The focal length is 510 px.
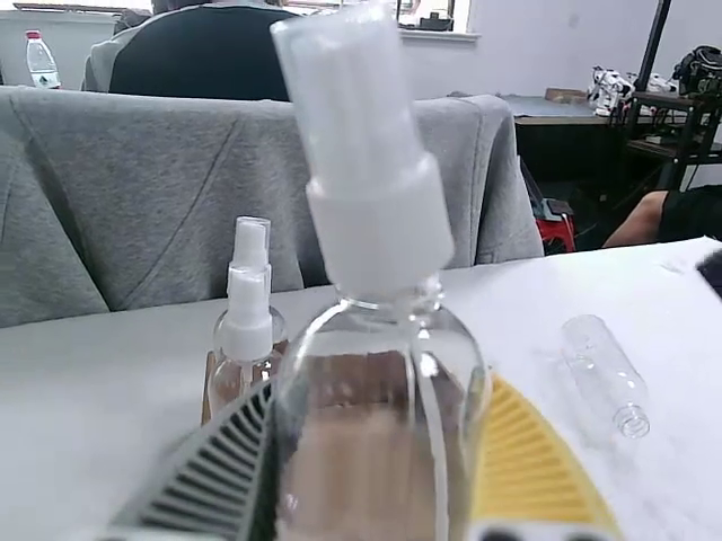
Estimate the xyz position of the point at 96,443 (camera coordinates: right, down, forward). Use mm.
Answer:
(-172, 111, 331)

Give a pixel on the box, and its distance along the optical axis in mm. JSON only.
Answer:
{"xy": [350, 381], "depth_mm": 90}

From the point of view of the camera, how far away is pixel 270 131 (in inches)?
17.01

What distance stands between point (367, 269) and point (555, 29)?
320.1 centimetres

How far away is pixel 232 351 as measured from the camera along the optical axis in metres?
0.26

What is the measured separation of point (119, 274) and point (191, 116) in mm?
162

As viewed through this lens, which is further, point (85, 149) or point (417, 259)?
point (85, 149)

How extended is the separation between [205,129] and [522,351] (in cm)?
32.0

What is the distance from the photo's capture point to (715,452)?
0.33 meters

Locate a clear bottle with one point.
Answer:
(377, 440)

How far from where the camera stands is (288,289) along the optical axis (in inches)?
20.54

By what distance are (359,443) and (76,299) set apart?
1.463 feet

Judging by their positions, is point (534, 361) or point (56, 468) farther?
point (534, 361)

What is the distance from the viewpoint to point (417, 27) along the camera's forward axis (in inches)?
108.86

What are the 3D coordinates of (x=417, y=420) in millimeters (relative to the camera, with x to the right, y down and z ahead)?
(10, 26, 90)

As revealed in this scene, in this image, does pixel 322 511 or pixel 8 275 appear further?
pixel 8 275

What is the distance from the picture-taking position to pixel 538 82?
290.3 cm

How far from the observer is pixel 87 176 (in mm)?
412

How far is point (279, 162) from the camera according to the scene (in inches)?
17.81
